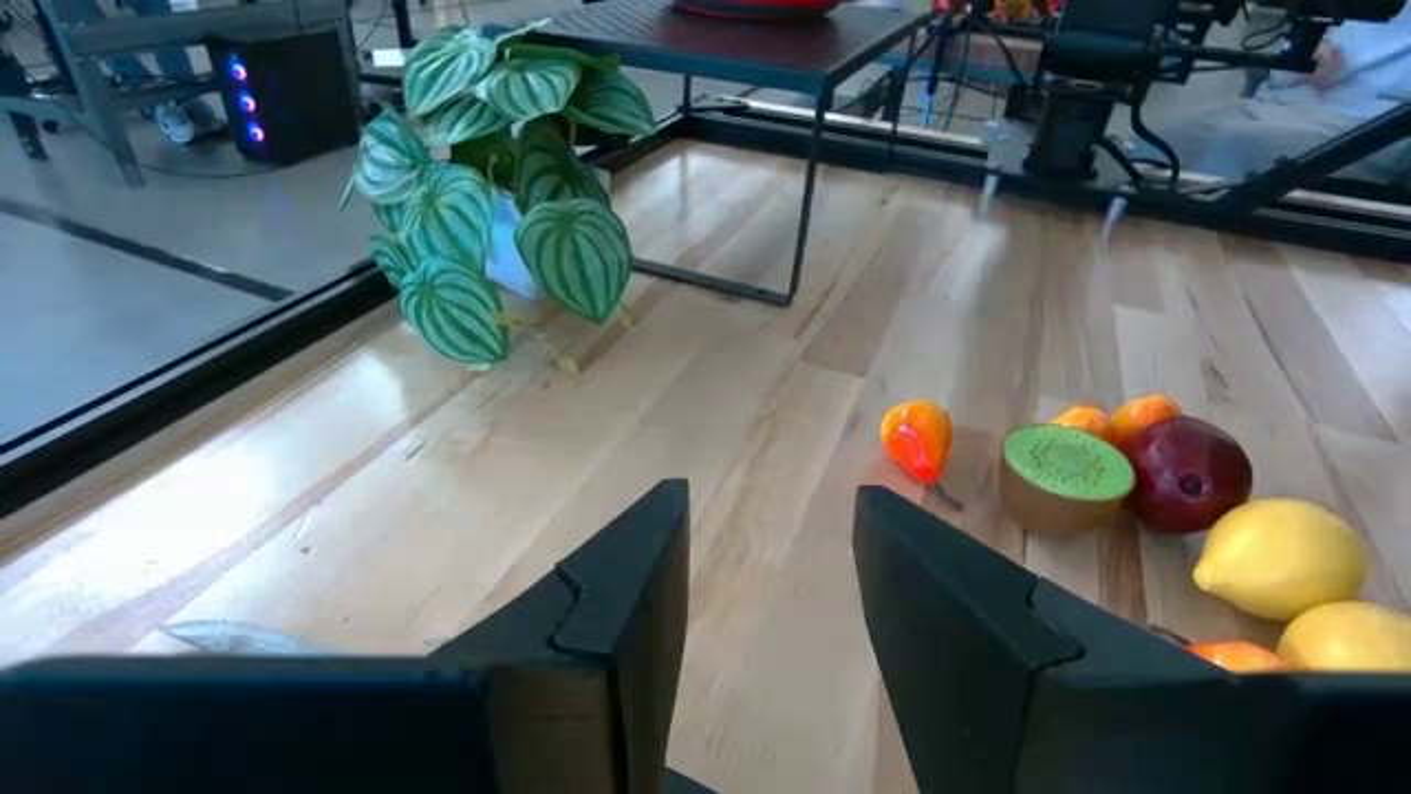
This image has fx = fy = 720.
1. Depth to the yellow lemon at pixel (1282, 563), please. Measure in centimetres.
24.7 cm
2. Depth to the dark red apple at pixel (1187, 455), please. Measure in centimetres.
28.3 cm
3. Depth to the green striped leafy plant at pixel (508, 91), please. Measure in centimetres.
35.9 cm
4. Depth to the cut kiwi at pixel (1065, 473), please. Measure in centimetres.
28.1 cm
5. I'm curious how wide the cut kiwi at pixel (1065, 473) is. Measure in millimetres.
51 mm
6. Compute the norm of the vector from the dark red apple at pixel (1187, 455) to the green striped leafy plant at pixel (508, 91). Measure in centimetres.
35.1 cm
